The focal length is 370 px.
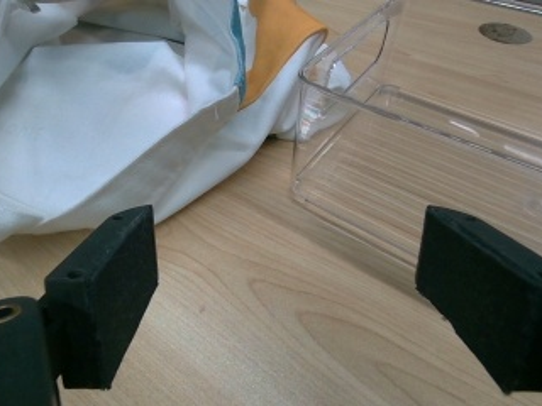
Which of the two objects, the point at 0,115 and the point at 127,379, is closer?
the point at 127,379

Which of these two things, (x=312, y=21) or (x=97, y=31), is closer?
(x=312, y=21)

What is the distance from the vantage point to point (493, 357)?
0.076 m

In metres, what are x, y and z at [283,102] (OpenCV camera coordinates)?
(0.008, -0.062, 0.225)

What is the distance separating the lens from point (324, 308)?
0.175 meters

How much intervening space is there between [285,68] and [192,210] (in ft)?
0.347

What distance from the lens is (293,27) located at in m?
0.238

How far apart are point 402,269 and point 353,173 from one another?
0.233ft

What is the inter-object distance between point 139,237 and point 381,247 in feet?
0.479

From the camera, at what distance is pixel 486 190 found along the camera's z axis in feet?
0.759

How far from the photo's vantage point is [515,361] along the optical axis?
70 mm

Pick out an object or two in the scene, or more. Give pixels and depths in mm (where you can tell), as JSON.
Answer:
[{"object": "clear plastic tray", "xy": [439, 144]}, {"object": "white bag", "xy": [66, 127], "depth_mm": 228}]

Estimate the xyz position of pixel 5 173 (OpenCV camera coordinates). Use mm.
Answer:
(-164, -18, 220)

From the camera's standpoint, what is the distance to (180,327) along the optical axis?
0.544 ft

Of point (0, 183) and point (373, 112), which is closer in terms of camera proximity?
point (373, 112)

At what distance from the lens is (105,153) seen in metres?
0.222

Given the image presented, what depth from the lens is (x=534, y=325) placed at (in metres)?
0.067

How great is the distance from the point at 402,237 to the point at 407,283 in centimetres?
2.8
